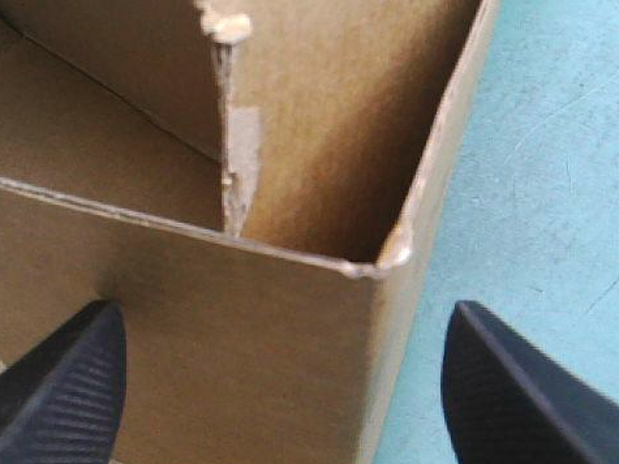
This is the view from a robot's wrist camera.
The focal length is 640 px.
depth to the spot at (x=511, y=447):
3.8 inches.
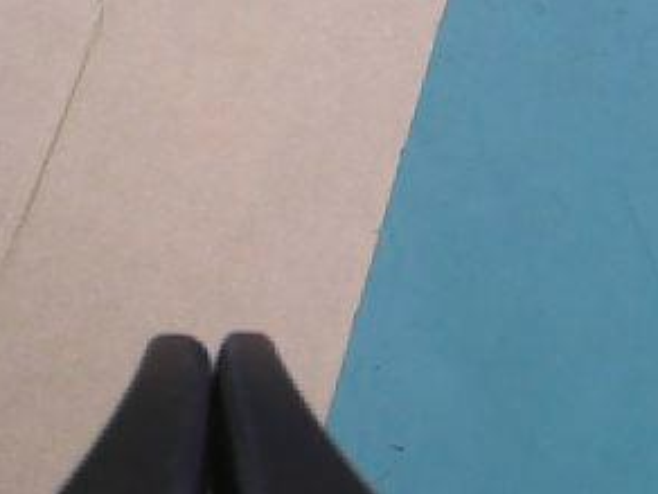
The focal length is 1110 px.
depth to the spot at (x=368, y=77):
13.2 inches.
